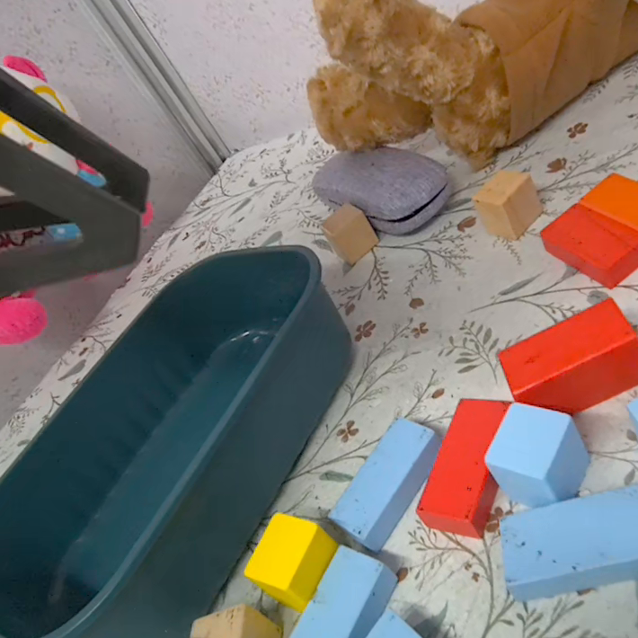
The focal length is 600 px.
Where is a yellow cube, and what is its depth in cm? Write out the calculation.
Location: (290, 558)
Opposite edges: (259, 543), (322, 575)
Span in the image = √((322 − 259)² + (575 − 543)²) = 71 px
Actual span ≈ 3.3 cm
Distance from the camera = focal length × actual span / span in the image = 600 × 3.3 / 71 = 27.9 cm
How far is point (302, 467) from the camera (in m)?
0.352
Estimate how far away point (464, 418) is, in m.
0.296
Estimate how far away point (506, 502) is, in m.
0.274
